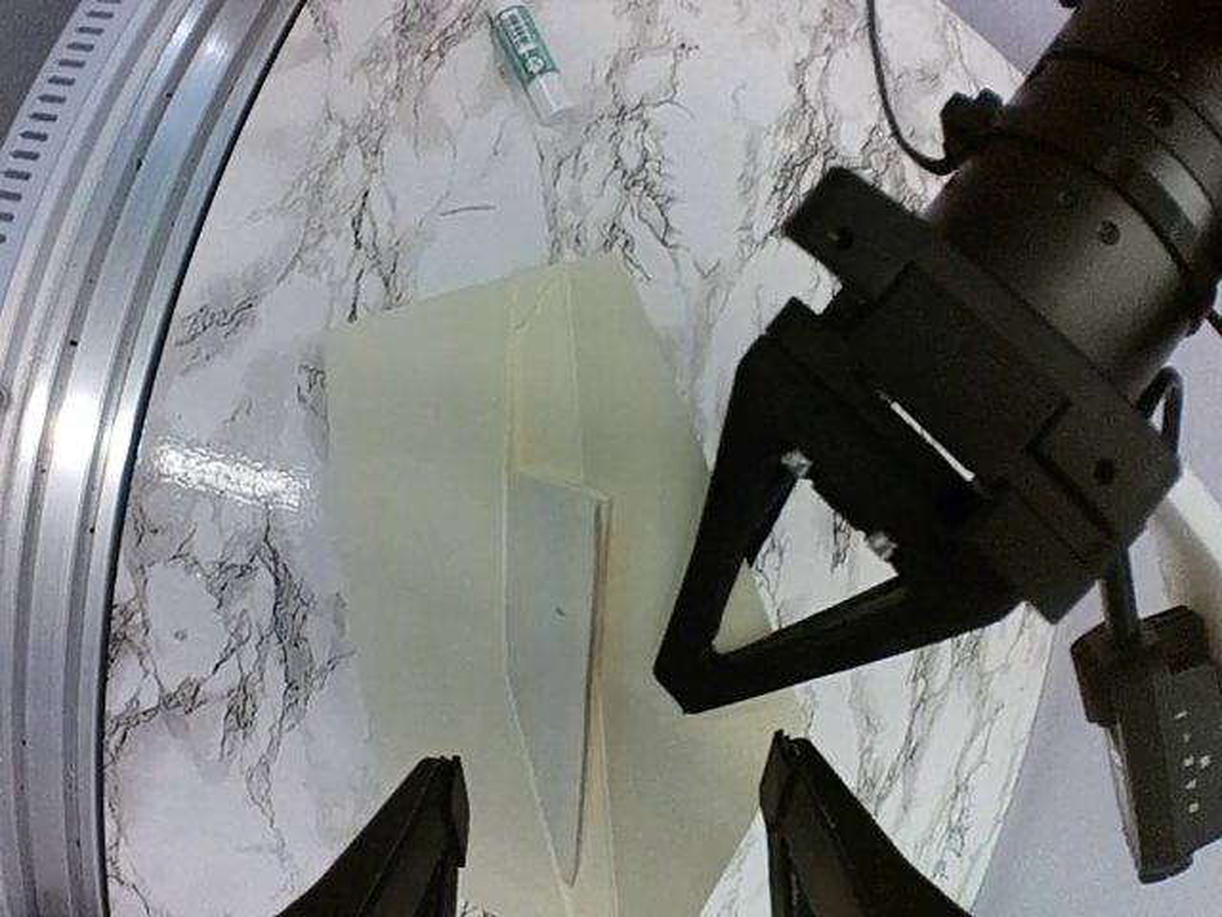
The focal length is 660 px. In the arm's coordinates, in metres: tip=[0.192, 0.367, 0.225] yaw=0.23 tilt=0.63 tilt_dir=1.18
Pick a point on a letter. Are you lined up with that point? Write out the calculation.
Letter: pixel (556, 652)
Where the gripper would land if lowered straight down: (415, 588)
Offset right in the picture ≈ 0.017 m
Offset up in the picture ≈ 0.004 m
Picture right, in the arm's axes = (cos(yaw), sin(yaw)) = (cos(0.23), sin(0.23)) = (0.974, 0.228)
Picture up, in the arm's axes = (-sin(yaw), cos(yaw)) = (-0.228, 0.974)
Move = offset right × picture right + offset up × picture up = 0.017 × (0.974, 0.228) + 0.004 × (-0.228, 0.974) = (0.016, 0.008) m
New position = tip + move = (0.192, 0.367) + (0.016, 0.008) = (0.208, 0.375) m
Length of the move = √(0.016² + 0.008²) = 0.018 m
Lined up (within 0.02 m)? 0.018 < 0.02, so yes
